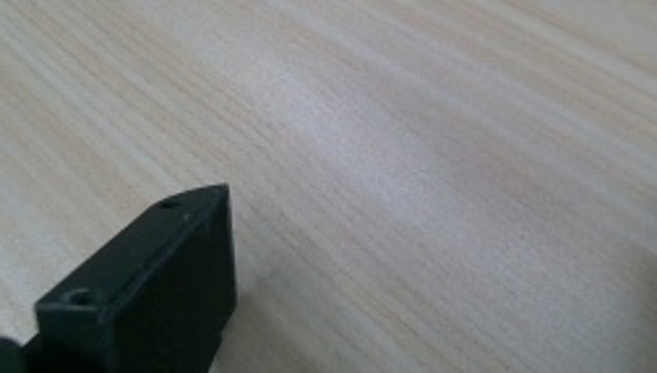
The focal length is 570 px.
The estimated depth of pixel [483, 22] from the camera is 13.0 cm.
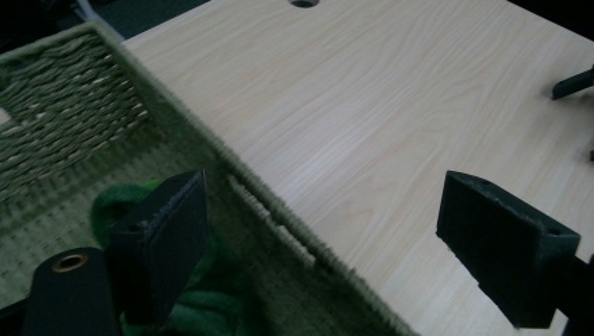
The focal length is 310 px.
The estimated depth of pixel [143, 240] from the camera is 6.2 cm.
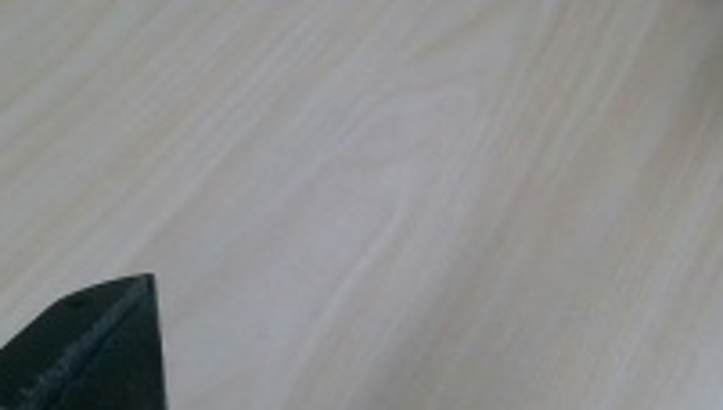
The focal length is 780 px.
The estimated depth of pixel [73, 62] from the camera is 29.6 cm.
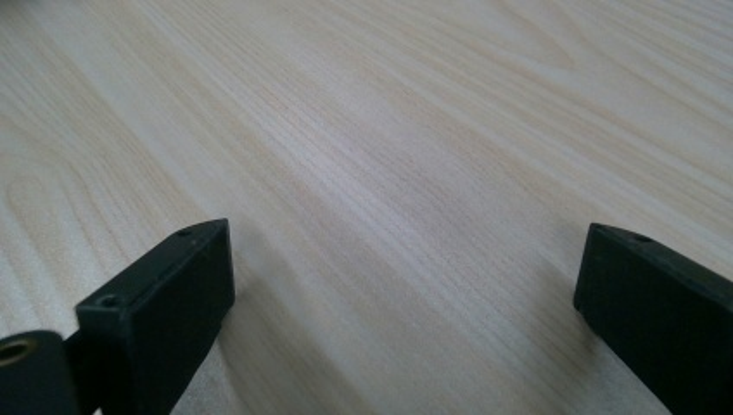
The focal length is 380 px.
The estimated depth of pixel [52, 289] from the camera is 10.0 cm.
